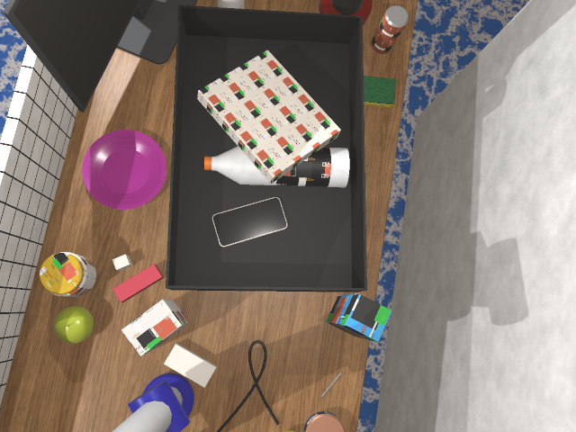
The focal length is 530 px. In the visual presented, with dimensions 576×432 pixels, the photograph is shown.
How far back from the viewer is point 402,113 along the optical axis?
220.6cm

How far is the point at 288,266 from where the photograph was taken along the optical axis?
1.18 m

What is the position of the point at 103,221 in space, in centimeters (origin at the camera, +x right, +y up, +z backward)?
(-40.2, -1.3, -116.2)

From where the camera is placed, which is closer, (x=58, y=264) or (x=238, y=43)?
(x=58, y=264)

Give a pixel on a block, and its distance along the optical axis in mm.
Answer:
[138, 283], 1122 mm

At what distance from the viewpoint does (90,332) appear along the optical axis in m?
1.09

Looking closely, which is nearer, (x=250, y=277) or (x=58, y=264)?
(x=58, y=264)

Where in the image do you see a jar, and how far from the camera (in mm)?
(67,274), 1038 mm

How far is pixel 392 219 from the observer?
6.974 ft

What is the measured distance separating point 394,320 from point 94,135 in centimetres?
128.9

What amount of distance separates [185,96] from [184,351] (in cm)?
56.9

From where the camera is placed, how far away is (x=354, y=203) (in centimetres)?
118.8

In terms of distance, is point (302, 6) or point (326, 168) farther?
point (302, 6)

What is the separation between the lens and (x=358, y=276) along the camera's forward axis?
112.8 centimetres

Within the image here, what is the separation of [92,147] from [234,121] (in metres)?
0.33

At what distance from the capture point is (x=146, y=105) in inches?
47.85

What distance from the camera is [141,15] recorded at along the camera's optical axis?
1.22 metres

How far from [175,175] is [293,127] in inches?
10.56

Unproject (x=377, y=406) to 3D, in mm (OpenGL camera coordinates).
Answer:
(336, -714, -1998)

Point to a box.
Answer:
[268,115]
